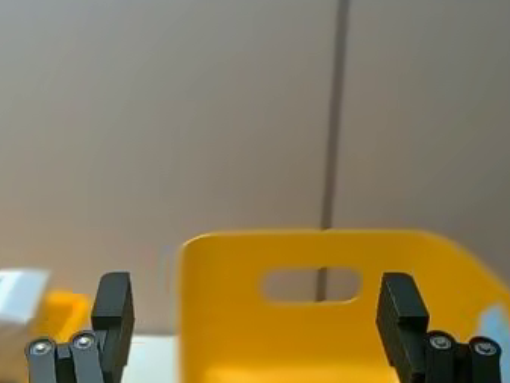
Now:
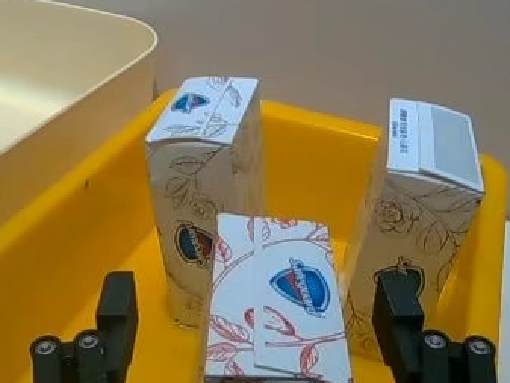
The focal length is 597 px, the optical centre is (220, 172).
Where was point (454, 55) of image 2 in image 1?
[70, 227]
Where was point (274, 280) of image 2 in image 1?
out of view
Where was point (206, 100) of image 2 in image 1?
out of view
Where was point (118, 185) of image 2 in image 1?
out of view
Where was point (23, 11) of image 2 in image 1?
out of view
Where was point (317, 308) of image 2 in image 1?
out of view
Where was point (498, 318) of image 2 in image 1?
out of view
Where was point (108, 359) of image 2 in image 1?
on the gripper
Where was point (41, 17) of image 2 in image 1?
out of view
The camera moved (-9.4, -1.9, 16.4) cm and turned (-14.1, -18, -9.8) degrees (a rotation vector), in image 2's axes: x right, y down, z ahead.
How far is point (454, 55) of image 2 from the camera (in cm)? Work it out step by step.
Match in image 1: (70, 227)
Lens distortion: small
Without the rotation = (70, 227) rotated by (14.1, 18, 9.8) degrees = (266, 69)
Shift in x = 266 - 454 = -188 px
Pixels from centre = 266 - 220 = 46 px
Depth = (focal length * move right - pixels from centre * move ahead) / shift = (597 * (-9.4) - 46 * 16.4) / (-188) = (-5611.8 - 754.4) / (-188) = -6366.2 / (-188) = 33.9 cm
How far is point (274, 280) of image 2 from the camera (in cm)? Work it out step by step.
Match in image 1: out of view, so can't triangulate
Depth by eye ~ 15.8 cm
